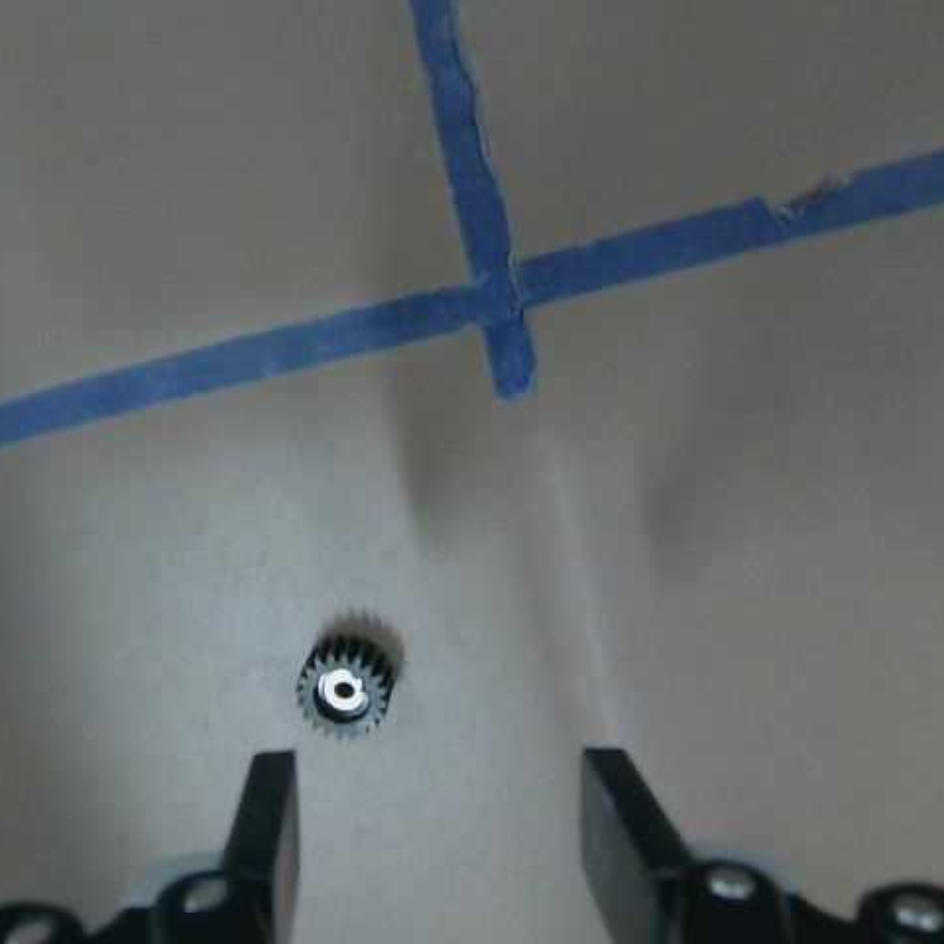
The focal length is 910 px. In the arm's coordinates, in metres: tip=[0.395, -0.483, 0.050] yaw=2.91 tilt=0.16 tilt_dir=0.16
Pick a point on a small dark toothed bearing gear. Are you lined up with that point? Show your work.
Small dark toothed bearing gear: at (347, 677)
Going straight down, the gripper lands at: (455, 675)
Error right in the image ≈ -0.025 m
Error up in the image ≈ -0.001 m
Image right, in the arm's axes = (cos(yaw), sin(yaw)) = (cos(2.91), sin(2.91)) = (-0.973, 0.230)
Image up, in the arm's axes = (-sin(yaw), cos(yaw)) = (-0.230, -0.973)
Move = error right × image right + error up × image up = -0.025 × (-0.973, 0.230) + (-0.001) × (-0.230, -0.973) = (0.025, -0.005) m
New position = tip + move = (0.395, -0.483) + (0.025, -0.005) = (0.420, -0.488) m
Distance to move = √(0.025² + (-0.005)²) = 0.025 m
Lined up (within 0.02 m)? 0.025 ≥ 0.02, so no
